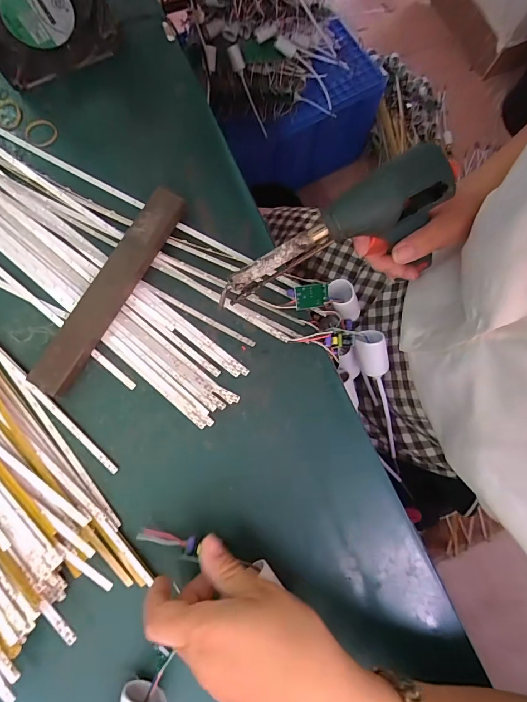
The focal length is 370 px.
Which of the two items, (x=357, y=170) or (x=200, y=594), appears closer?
(x=200, y=594)

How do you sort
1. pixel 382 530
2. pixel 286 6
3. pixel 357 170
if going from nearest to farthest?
pixel 382 530, pixel 286 6, pixel 357 170

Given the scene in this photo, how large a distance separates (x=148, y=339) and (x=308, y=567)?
23.8 centimetres

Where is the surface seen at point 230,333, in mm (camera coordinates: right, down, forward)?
(-30, -16, 341)

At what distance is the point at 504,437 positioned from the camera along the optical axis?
258mm

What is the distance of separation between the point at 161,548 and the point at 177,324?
19.1 cm

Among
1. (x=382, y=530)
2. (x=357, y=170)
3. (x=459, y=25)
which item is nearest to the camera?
(x=382, y=530)

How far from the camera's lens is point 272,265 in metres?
0.28

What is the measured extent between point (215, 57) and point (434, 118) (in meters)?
0.76

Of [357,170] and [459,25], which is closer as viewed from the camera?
[357,170]

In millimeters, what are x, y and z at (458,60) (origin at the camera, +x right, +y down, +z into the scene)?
(680, -1014, 1283)

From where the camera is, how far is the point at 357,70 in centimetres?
92.8

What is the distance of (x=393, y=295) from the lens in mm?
440

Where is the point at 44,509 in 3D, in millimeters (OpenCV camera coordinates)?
(-173, 125, 298)

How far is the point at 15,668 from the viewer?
11.07 inches

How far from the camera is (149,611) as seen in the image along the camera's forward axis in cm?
24.9

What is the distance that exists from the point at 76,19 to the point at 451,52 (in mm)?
1443

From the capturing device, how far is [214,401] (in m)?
0.33

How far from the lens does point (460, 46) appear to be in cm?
127.0

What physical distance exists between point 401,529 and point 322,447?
0.311ft

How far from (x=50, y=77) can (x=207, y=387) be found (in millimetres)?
364

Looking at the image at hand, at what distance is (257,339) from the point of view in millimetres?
341

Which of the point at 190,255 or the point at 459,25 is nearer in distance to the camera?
the point at 190,255
